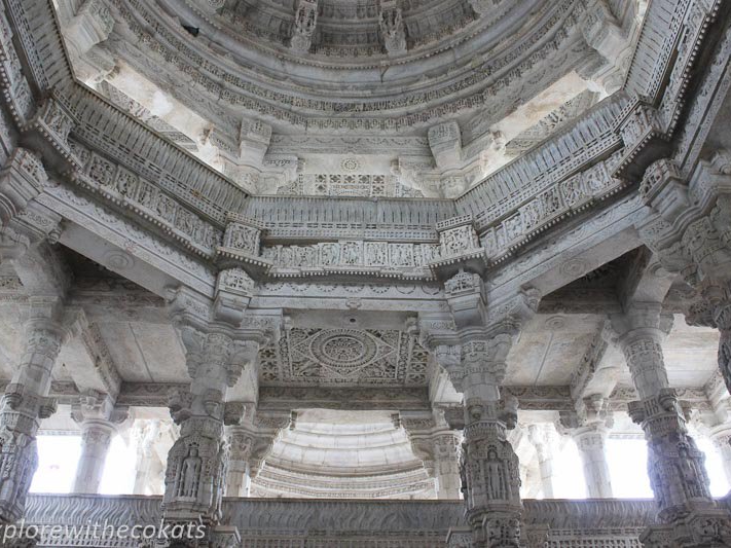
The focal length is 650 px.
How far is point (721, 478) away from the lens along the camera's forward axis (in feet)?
46.8

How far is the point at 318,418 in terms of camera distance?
581 inches

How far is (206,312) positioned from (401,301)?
117 inches

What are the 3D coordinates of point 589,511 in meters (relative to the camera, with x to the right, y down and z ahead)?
(3.62, 3.83, 10.50)

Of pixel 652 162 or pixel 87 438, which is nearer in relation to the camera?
pixel 652 162

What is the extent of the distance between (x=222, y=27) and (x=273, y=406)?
30.3ft

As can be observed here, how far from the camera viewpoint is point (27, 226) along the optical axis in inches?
324

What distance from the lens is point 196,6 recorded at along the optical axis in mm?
15540

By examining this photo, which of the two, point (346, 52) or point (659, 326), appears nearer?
point (659, 326)

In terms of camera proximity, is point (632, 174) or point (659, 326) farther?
point (659, 326)

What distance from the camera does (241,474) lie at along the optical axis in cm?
1288

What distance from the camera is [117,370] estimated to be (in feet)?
44.8

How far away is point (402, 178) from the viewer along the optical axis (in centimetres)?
1490

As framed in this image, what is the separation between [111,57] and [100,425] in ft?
24.8

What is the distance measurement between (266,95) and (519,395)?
904 centimetres

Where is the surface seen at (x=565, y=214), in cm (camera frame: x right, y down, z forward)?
(286, -85, 928)

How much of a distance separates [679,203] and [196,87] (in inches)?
420

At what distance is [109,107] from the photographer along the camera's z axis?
9.53 m

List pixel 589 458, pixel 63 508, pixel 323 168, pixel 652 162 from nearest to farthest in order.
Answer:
pixel 652 162
pixel 63 508
pixel 589 458
pixel 323 168

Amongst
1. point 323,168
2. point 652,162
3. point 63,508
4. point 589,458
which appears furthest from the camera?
point 323,168

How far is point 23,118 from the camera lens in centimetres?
797

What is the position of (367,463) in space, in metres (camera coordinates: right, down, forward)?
(0.06, 5.69, 19.49)

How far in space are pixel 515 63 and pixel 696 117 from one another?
7665mm
